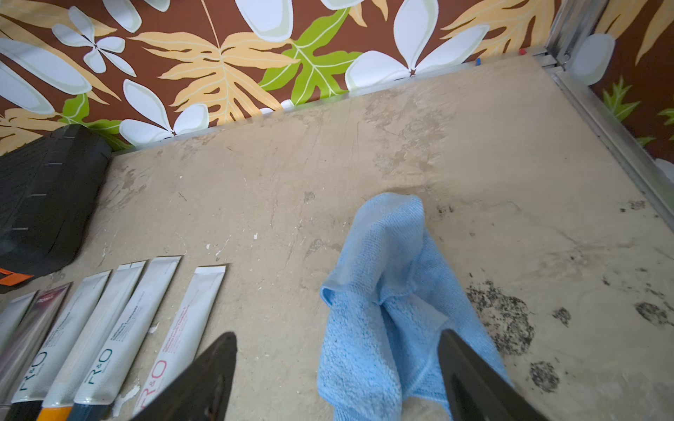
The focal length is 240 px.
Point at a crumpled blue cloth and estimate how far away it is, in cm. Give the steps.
Position in the image: (387, 292)
Opposite edges: (321, 354), (459, 284)
Apparent size = sqrt((459 - 321)^2 + (354 - 284)^2) = 155 px
Physical size ≈ 13.5 cm
Distance = focal length * physical size / apparent size = 240 * 13.5 / 155 = 20.9 cm
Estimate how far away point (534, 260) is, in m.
0.22
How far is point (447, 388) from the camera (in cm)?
8.4
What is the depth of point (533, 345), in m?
0.19
